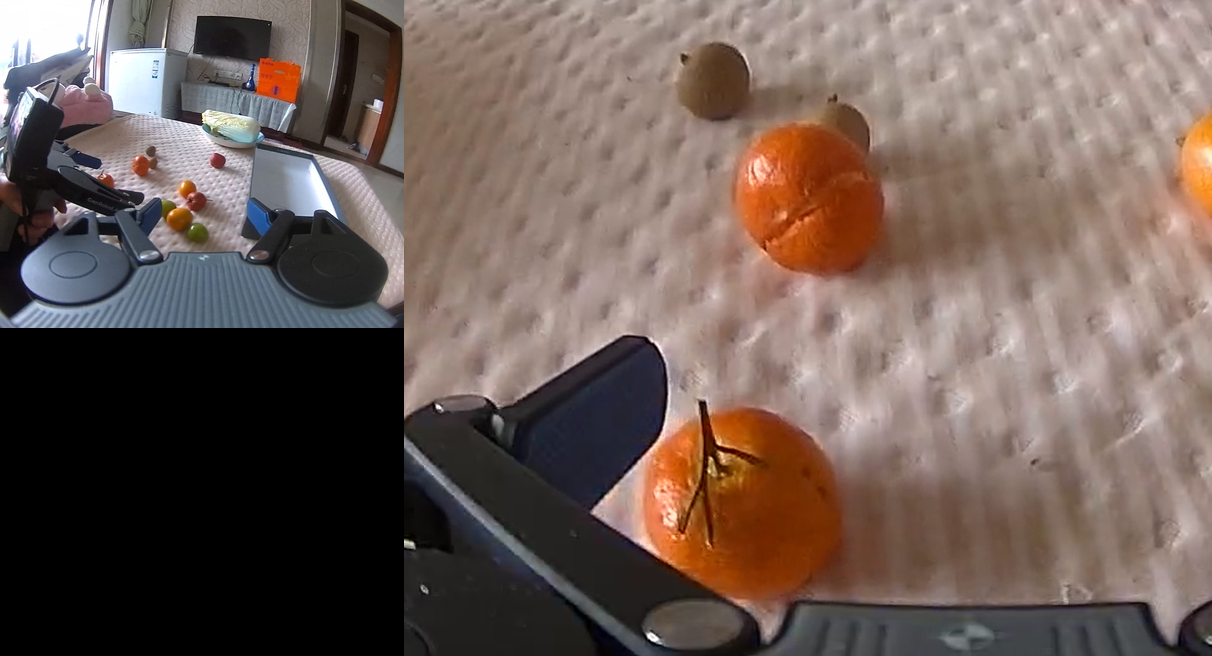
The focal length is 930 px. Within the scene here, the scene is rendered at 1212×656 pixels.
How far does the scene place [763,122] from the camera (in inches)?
12.07

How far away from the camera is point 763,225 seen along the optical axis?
0.240 meters

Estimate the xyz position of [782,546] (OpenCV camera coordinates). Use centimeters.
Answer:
(-0.6, 4.2, 17.5)

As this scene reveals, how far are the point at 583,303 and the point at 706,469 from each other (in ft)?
0.352

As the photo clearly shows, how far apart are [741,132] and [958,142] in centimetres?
7.4

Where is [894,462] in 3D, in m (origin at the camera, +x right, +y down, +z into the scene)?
(0.018, 0.030, 0.207)

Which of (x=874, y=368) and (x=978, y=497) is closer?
(x=978, y=497)

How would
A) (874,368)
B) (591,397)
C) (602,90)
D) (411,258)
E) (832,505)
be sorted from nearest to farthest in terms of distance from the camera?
(591,397) → (832,505) → (874,368) → (411,258) → (602,90)

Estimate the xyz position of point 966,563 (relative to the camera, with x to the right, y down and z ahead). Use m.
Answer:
(0.030, 0.049, 0.185)

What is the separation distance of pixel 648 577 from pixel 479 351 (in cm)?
20.0

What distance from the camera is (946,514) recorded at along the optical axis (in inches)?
7.66

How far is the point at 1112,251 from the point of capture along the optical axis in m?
0.235

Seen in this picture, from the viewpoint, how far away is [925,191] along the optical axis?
266mm

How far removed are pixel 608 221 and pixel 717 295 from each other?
56mm

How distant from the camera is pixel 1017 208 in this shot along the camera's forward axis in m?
0.254

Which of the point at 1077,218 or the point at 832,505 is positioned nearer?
the point at 832,505

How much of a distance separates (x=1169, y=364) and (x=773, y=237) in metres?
0.104

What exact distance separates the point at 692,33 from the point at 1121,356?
0.753 feet

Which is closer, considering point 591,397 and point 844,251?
point 591,397

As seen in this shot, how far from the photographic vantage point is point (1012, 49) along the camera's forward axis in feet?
1.010

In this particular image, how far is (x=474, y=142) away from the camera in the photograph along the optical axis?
33.6 cm

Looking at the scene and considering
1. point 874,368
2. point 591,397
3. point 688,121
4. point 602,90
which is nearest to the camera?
point 591,397

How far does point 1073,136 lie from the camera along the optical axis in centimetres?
27.0
